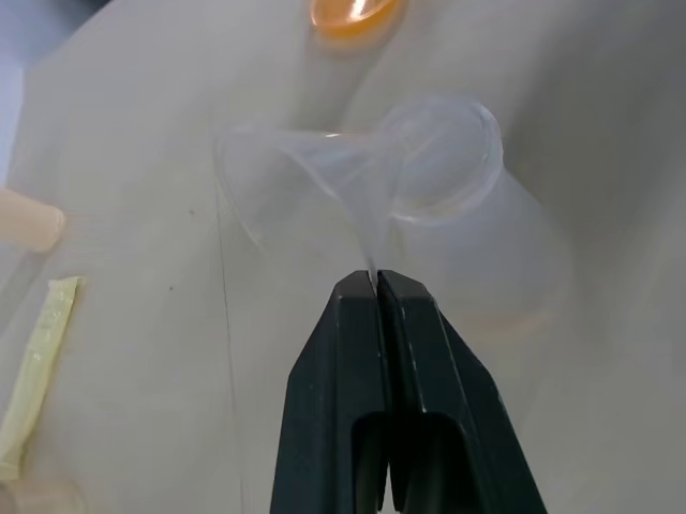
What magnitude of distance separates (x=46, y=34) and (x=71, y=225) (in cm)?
53.8

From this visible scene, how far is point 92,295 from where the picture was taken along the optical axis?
0.445 meters

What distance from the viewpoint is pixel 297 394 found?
0.203 ft

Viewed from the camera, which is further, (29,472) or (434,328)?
(29,472)

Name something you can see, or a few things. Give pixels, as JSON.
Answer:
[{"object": "orange liquid", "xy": [348, 12]}, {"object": "transparent funnel", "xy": [312, 182]}]

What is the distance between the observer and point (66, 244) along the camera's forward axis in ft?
1.718

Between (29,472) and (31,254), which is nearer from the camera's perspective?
(29,472)

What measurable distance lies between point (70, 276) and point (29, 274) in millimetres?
104

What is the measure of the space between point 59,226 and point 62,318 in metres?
0.134

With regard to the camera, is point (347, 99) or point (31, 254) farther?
point (31, 254)

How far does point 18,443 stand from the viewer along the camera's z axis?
0.406m

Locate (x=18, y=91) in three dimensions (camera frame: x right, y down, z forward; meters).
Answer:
(-0.562, -0.291, 0.718)

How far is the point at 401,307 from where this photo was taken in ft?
0.234

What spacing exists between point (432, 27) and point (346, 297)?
0.345 m

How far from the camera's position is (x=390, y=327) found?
0.072 meters

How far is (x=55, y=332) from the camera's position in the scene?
452 millimetres

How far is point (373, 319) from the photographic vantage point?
0.071m

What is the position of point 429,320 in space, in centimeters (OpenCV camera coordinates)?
(1.4, 1.0, 6.9)
